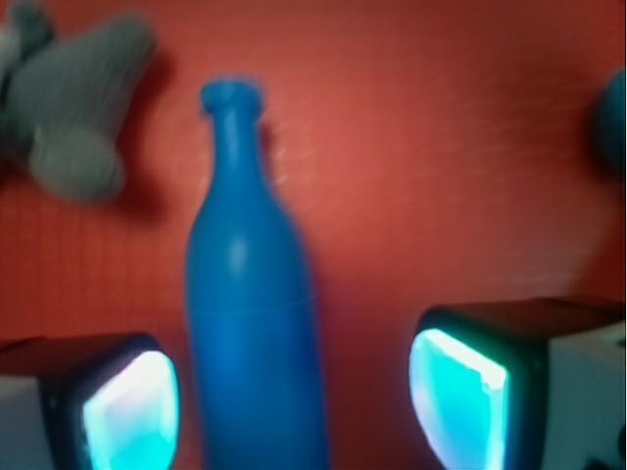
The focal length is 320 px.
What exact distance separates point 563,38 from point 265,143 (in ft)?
0.36

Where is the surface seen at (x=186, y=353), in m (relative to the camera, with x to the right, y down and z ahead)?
(-0.035, 0.036, 0.099)

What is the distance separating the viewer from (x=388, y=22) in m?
0.10

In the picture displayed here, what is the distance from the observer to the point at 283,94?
0.10 m

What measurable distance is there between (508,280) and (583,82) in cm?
7.5

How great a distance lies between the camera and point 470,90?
0.10 m

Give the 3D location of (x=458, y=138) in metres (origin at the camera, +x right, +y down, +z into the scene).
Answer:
(0.051, -0.032, 0.100)

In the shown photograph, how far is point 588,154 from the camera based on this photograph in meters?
0.10

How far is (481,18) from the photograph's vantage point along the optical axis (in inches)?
3.97

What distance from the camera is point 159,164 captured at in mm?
101

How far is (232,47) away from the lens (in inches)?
4.01

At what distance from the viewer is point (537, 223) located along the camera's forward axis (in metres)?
0.10

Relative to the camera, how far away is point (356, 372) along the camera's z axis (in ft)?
0.32

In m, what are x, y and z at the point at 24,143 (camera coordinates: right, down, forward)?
(-0.066, -0.023, 0.072)

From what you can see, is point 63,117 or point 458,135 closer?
point 63,117

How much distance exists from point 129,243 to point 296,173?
5.7cm

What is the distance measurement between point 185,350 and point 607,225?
0.14m

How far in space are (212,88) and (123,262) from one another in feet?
0.20

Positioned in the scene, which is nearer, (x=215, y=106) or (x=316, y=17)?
(x=215, y=106)

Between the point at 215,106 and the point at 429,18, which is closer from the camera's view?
the point at 215,106

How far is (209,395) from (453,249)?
0.266 feet
